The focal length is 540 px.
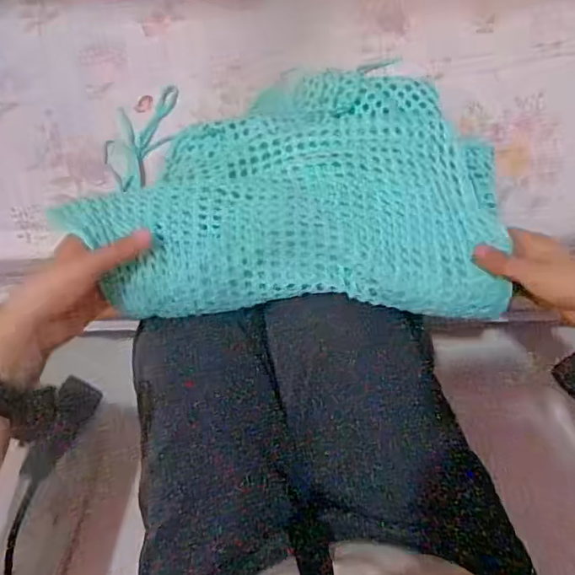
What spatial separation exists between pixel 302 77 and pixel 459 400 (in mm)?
612

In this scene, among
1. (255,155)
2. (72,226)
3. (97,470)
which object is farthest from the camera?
(97,470)

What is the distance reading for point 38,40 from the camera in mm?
584

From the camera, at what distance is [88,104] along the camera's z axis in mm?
570

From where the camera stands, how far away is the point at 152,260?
17.56 inches

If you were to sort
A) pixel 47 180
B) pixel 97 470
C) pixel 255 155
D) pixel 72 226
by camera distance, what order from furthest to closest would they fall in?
1. pixel 97 470
2. pixel 47 180
3. pixel 255 155
4. pixel 72 226

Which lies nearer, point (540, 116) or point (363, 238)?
point (363, 238)

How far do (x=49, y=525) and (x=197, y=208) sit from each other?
1.903 ft

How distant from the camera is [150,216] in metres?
0.455

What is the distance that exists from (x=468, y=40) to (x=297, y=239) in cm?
32.1

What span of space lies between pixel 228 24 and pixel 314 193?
261 mm

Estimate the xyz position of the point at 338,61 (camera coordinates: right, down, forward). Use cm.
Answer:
(5.4, -23.9, 57.1)

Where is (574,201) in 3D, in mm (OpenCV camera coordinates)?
(283, -85, 532)

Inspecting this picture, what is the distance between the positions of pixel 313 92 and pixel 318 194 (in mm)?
142

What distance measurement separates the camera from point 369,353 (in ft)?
1.718

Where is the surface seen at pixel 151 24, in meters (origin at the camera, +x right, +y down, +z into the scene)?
(-0.149, -0.289, 0.591)

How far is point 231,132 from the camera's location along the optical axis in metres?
0.508

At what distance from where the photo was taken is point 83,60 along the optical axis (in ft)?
1.901

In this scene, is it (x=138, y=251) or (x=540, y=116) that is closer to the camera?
(x=138, y=251)

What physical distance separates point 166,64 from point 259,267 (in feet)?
0.911

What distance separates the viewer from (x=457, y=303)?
45.7 centimetres

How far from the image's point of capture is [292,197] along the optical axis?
0.460 metres
